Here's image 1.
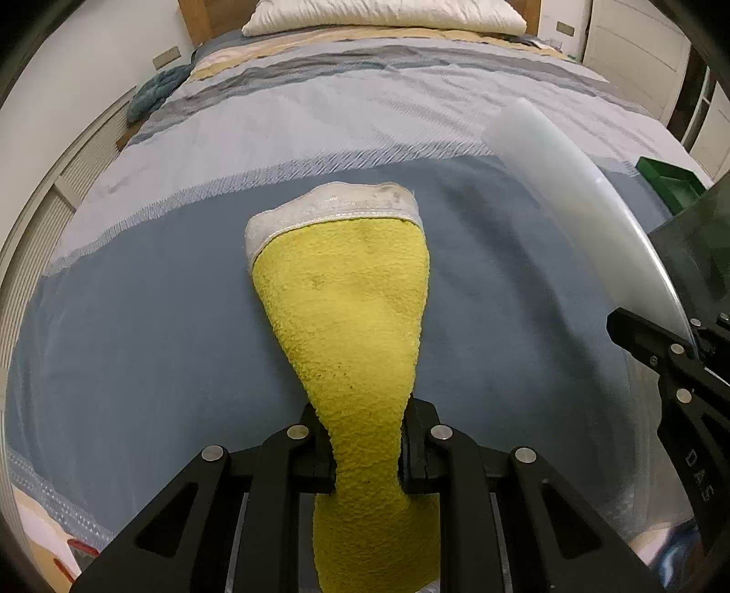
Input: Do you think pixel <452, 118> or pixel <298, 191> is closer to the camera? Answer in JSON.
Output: {"result": "pixel <298, 191>"}
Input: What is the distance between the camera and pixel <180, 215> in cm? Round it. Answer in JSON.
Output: {"result_cm": 24}
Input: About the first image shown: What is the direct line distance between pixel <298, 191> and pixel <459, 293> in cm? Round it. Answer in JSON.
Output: {"result_cm": 16}
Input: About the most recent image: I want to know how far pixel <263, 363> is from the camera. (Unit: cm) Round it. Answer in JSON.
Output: {"result_cm": 17}
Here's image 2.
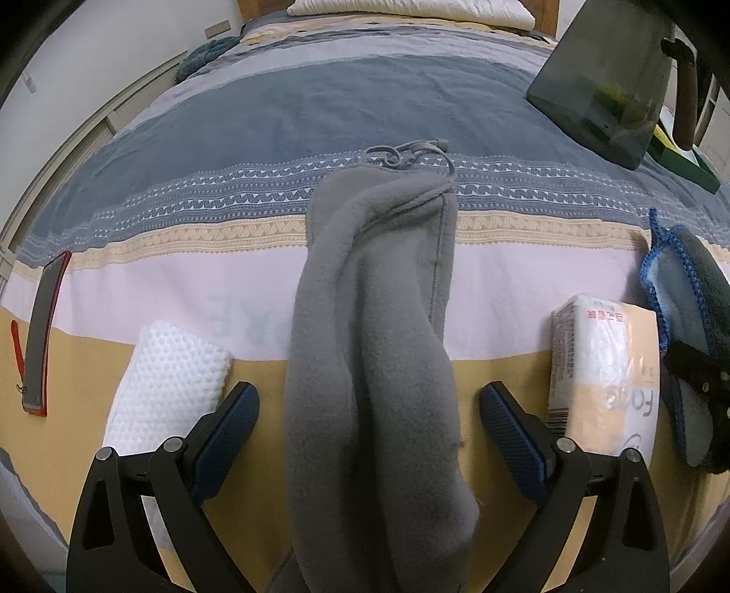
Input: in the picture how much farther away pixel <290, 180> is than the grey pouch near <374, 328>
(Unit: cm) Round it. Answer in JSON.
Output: {"result_cm": 5}
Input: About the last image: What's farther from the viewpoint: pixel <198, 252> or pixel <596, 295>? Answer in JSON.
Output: {"result": "pixel <198, 252>"}
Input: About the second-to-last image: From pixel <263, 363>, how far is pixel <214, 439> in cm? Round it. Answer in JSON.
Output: {"result_cm": 6}
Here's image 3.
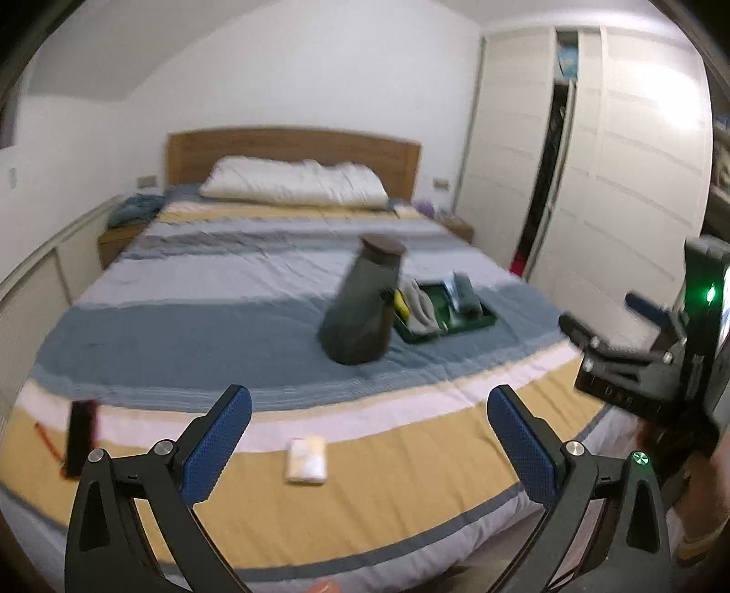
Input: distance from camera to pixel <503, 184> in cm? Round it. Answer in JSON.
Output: {"result_cm": 167}
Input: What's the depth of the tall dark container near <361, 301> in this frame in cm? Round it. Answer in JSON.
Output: {"result_cm": 49}
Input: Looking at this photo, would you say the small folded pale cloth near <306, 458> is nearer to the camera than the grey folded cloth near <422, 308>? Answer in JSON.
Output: {"result": true}
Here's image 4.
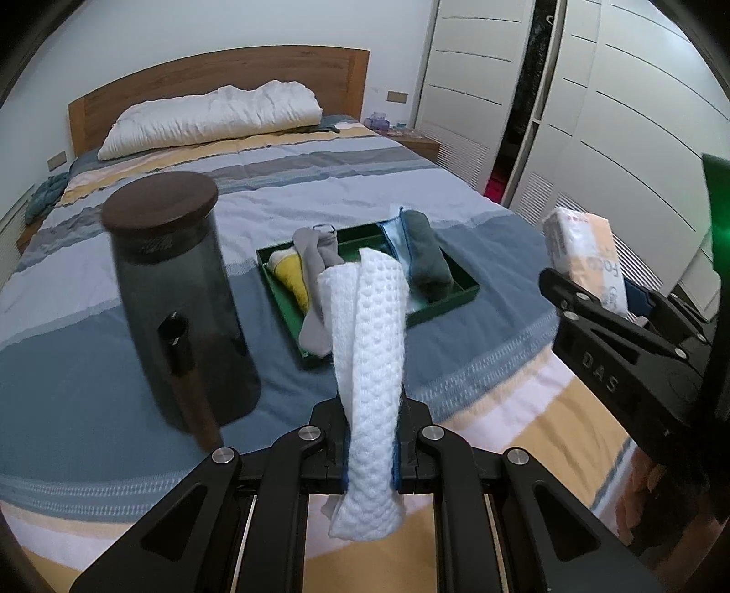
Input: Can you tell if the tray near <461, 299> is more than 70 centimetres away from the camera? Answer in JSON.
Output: {"result": false}
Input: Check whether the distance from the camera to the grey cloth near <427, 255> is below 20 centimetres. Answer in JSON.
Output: {"result": false}
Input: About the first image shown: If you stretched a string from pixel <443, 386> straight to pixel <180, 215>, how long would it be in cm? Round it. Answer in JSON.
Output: {"result_cm": 29}
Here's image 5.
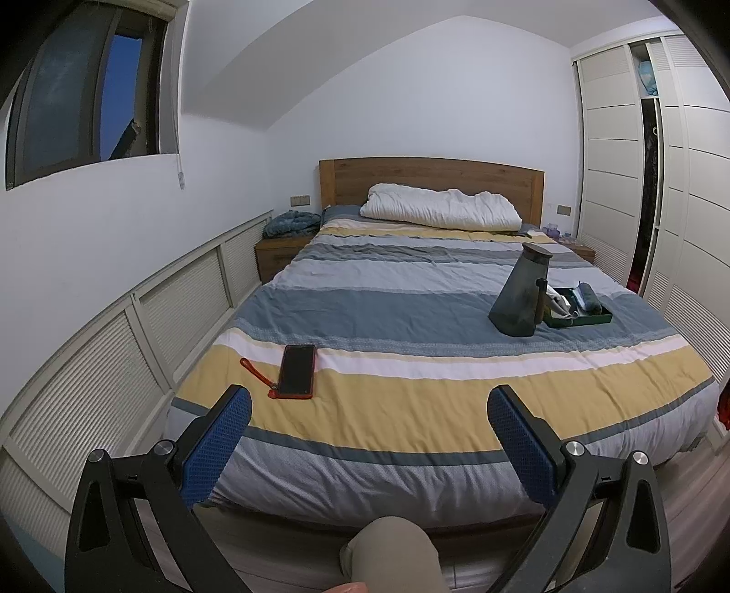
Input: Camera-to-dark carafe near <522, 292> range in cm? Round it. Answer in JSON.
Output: {"result_cm": 63}
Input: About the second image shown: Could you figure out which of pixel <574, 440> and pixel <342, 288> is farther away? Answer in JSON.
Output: {"result": "pixel <342, 288>"}
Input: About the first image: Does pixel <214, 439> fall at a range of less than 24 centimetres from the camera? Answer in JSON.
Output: {"result": true}
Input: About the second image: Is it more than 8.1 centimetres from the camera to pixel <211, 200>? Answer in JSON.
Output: {"result": true}
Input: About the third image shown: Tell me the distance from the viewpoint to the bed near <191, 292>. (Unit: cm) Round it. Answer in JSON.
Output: {"result_cm": 64}
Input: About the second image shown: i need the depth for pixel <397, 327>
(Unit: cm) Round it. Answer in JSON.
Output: {"result_cm": 9}
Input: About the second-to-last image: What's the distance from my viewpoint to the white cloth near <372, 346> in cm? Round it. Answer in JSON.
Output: {"result_cm": 10}
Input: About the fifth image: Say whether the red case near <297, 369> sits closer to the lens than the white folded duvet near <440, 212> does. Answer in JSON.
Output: {"result": true}
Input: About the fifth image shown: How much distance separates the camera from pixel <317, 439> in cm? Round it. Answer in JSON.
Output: {"result_cm": 42}
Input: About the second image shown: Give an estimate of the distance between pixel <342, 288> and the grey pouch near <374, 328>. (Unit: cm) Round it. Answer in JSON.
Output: {"result_cm": 2}
